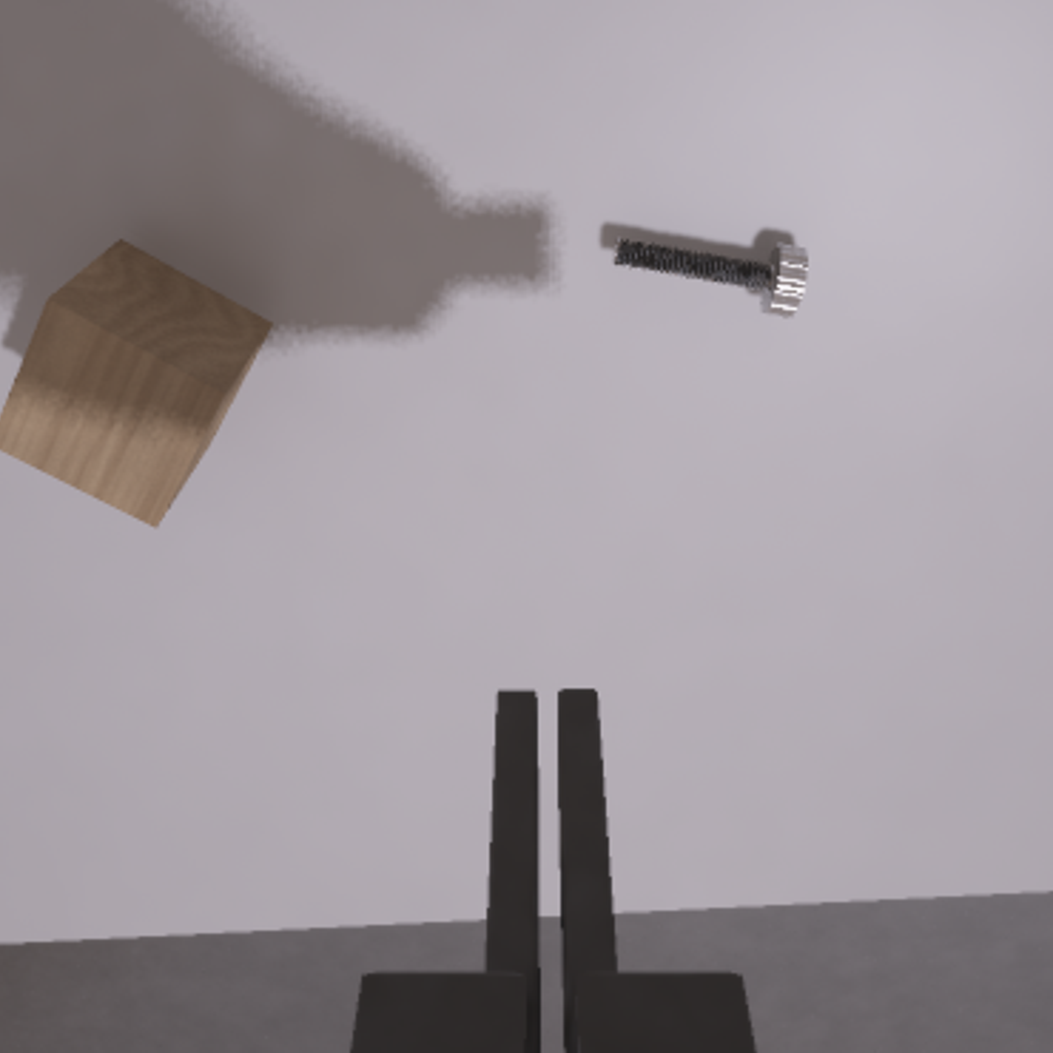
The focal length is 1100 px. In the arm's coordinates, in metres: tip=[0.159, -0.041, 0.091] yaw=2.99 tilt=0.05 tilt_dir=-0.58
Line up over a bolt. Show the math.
Bolt: pixel (727, 271)
Where the gripper would land: (566, 372)
Error right in the picture ≈ 0.032 m
Error up in the picture ≈ 0.026 m
Picture right, in the arm's axes = (cos(yaw), sin(yaw)) = (cos(2.99), sin(2.99)) = (-0.989, 0.151)
Picture up, in the arm's axes = (-sin(yaw), cos(yaw)) = (-0.151, -0.989)
Move = error right × picture right + error up × picture up = 0.032 × (-0.989, 0.151) + 0.026 × (-0.151, -0.989) = (-0.036, -0.021) m
Goal = tip + move = (0.159, -0.041) + (-0.036, -0.021) = (0.123, -0.062) m
Length of the move = √((-0.036)² + (-0.021)²) = 0.042 m
Lined up before the move (within 0.02 m)? 0.042 ≥ 0.02, so no
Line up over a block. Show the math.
Block: pixel (129, 379)
Where the gripper would land: (566, 372)
Error right in the picture ≈ -0.084 m
Error up in the picture ≈ 0.014 m
Picture right, in the arm's axes = (cos(yaw), sin(yaw)) = (cos(2.99), sin(2.99)) = (-0.989, 0.151)
Picture up, in the arm's axes = (-sin(yaw), cos(yaw)) = (-0.151, -0.989)
Move = error right × picture right + error up × picture up = -0.084 × (-0.989, 0.151) + 0.014 × (-0.151, -0.989) = (0.081, -0.027) m
Goal = tip + move = (0.159, -0.041) + (0.081, -0.027) = (0.240, -0.068) m
Length of the move = √(0.081² + (-0.027)²) = 0.085 m
Lined up before the move (within 0.02 m)? 0.085 ≥ 0.02, so no
